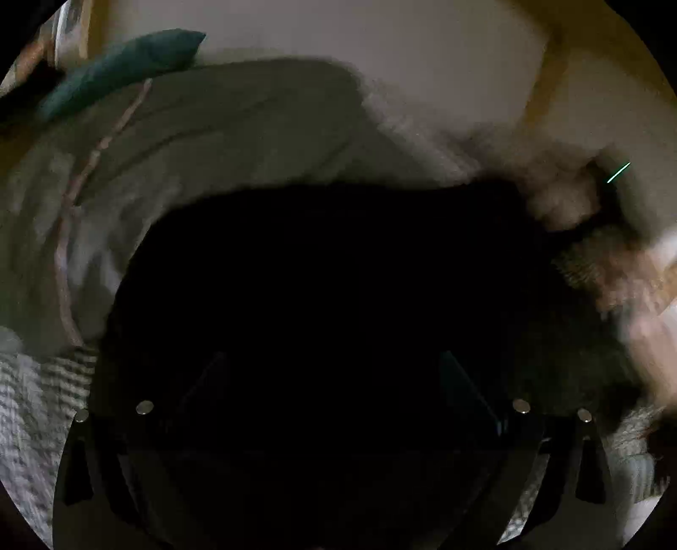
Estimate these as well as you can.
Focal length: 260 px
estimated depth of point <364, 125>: 378 millimeters
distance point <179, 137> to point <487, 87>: 1323 millimeters
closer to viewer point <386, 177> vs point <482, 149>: point <386, 177>
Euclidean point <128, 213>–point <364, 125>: 371 millimeters
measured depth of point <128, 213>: 183 millimeters
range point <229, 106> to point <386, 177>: 287 millimeters
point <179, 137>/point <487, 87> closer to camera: point <179, 137>
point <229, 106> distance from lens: 329 millimeters
